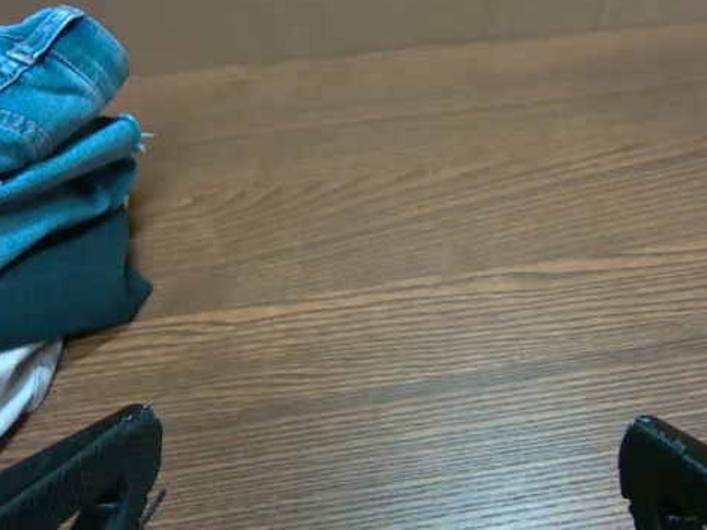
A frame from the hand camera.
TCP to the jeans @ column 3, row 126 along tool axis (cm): 17.3
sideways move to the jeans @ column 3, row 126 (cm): 19.3 left
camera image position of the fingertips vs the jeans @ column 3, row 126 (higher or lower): lower
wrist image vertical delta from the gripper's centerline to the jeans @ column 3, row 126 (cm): 2.7 up
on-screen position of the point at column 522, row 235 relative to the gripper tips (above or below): above
